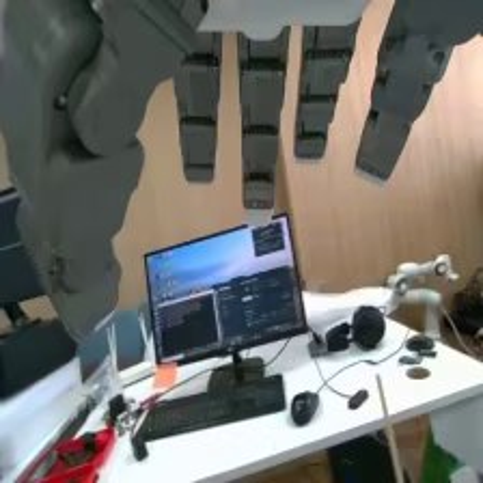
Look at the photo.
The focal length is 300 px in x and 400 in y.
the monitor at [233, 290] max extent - 519 millimeters
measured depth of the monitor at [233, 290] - 1036 millimeters
